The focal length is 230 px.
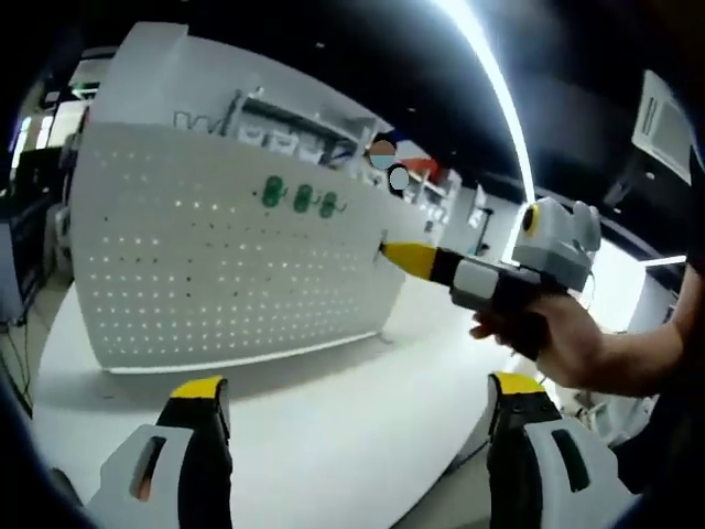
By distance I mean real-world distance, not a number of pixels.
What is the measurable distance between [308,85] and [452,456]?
345.9 cm

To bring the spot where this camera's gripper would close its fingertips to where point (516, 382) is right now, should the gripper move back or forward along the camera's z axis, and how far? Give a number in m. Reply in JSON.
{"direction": "back", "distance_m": 0.045}

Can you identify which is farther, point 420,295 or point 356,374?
point 420,295

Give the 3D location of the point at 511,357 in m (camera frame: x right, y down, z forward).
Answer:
(0.628, 0.355, 0.747)

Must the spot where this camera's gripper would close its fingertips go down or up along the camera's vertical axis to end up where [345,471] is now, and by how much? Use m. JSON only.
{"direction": "down", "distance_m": 0.240}

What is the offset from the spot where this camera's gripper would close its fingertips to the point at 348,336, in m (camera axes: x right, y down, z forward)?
(-0.017, 0.120, 0.457)

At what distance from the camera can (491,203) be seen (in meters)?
4.82

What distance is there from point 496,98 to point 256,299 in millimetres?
3290

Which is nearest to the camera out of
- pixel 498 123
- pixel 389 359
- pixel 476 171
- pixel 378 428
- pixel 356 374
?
pixel 378 428

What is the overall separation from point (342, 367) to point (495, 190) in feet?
19.18

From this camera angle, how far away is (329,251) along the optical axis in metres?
0.42

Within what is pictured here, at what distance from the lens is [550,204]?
13.3 cm

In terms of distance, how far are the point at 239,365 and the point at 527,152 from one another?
3.83 m

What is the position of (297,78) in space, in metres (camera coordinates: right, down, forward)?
(-0.732, -2.401, 2.158)

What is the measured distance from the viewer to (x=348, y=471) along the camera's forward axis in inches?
9.72

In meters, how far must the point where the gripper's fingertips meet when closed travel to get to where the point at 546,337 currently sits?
0.17

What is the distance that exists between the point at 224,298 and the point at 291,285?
120 mm

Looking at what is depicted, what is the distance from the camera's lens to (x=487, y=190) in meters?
4.88

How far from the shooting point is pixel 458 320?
3.215 feet

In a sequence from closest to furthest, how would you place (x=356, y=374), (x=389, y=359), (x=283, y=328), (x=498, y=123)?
(x=283, y=328) < (x=356, y=374) < (x=389, y=359) < (x=498, y=123)

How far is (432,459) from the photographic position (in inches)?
11.44

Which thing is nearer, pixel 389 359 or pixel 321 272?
pixel 321 272

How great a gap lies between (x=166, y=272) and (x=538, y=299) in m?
0.40

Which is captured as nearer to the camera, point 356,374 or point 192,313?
point 192,313

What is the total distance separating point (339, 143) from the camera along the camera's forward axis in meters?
2.88

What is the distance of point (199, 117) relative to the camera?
5.585 feet

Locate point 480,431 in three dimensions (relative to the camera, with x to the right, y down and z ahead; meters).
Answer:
(0.270, 0.350, 0.364)
